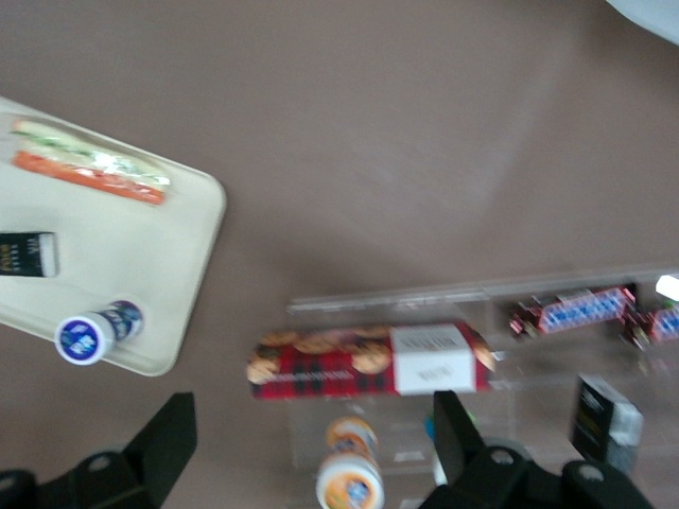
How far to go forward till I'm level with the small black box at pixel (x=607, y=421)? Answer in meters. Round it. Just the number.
0.20

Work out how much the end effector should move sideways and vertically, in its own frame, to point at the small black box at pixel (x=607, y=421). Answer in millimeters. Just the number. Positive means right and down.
(245, 122)

